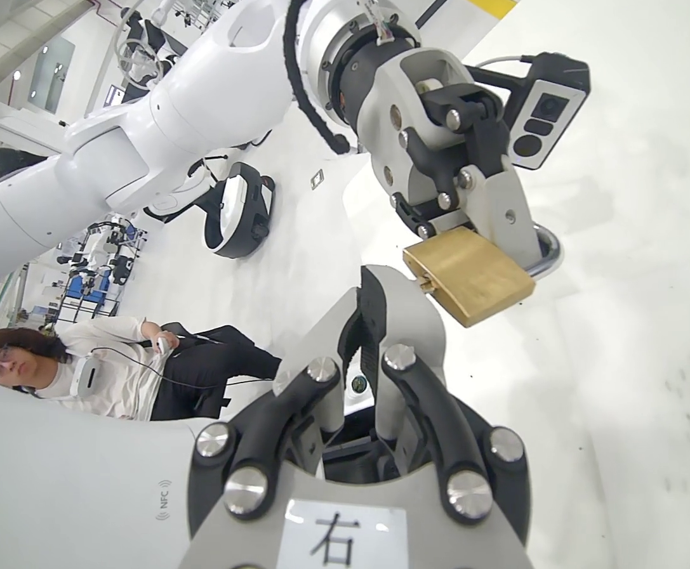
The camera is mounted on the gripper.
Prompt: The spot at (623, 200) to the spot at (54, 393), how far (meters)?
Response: Around 1.73 m.

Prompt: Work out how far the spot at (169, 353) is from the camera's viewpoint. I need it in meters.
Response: Somewhere near 1.24 m.

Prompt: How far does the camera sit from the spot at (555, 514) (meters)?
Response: Somewhere near 0.23 m.

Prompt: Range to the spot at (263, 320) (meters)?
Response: 2.12 m or so.

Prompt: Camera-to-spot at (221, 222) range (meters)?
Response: The camera is 2.47 m from the spot at (221, 222).

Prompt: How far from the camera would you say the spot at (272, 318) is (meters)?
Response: Looks like 2.03 m.

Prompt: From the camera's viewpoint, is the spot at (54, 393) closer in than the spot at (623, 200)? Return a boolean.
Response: False

